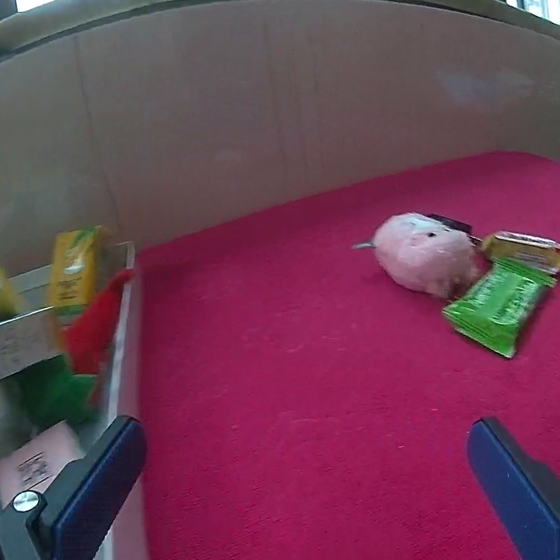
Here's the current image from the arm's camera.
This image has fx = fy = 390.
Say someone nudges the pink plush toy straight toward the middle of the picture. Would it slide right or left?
left

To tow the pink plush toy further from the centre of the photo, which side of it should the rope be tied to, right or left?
right

